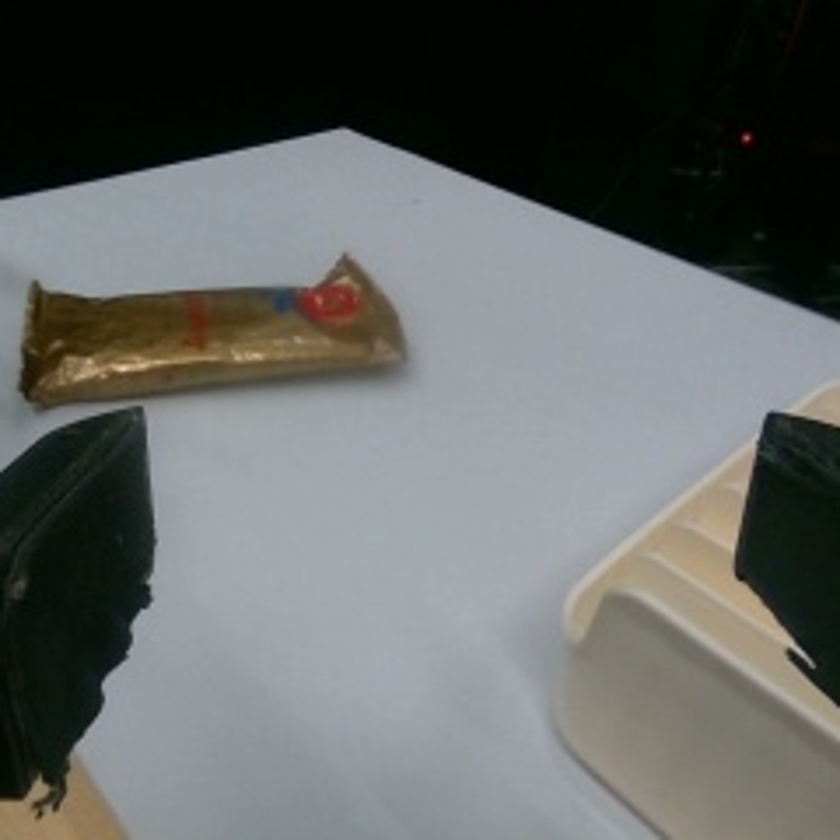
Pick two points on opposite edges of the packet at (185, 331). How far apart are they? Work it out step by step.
Physical size ≈ 19.4 cm
Endpoints: (22, 344), (395, 315)
Size in the image = √((395 − 22)² + (344 − 315)²) = 374 px
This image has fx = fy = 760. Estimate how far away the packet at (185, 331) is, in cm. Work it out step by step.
Depth = focal length × physical size / size in the image = 760 × 19.4 / 374 = 39.4 cm
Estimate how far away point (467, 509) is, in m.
0.33
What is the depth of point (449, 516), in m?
0.33
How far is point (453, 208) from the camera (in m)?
0.61
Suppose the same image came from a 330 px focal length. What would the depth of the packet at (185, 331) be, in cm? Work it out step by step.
Depth = focal length × physical size / size in the image = 330 × 19.4 / 374 = 17.1 cm
